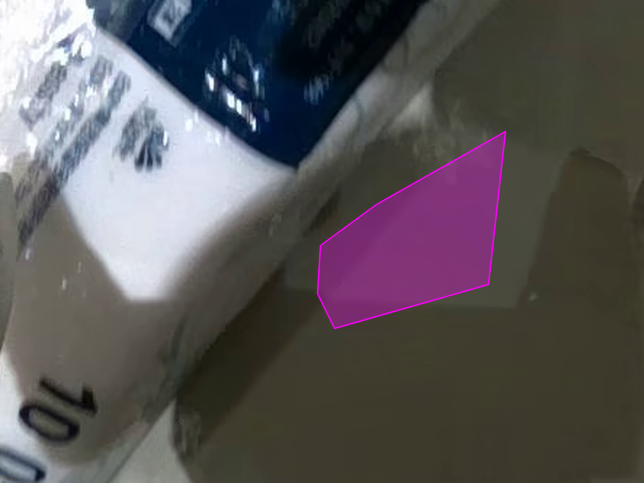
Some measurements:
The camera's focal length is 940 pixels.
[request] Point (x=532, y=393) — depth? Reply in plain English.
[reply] The depth of point (x=532, y=393) is 378 millimetres.
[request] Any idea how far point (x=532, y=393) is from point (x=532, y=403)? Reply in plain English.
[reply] Straight-line distance, point (x=532, y=393) to point (x=532, y=403): 4 millimetres.
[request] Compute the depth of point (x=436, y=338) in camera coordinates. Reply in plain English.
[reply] The range from the camera to point (x=436, y=338) is 384 millimetres.
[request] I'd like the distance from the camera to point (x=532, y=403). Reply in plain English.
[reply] From where the picture was taken, point (x=532, y=403) is about 379 millimetres away.
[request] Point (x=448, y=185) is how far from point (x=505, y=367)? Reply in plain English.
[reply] The estimated distance from point (x=448, y=185) to point (x=505, y=367) is 77 millimetres.
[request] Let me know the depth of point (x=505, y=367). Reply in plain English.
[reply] The camera is separated from point (x=505, y=367) by 379 millimetres.
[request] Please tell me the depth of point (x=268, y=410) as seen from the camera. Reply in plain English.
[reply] Judging by eye, point (x=268, y=410) is 416 millimetres from the camera.
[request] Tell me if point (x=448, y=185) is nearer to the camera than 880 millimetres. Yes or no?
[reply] Yes
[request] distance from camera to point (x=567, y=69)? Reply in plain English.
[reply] The z-distance from the camera to point (x=567, y=69) is 344 millimetres.
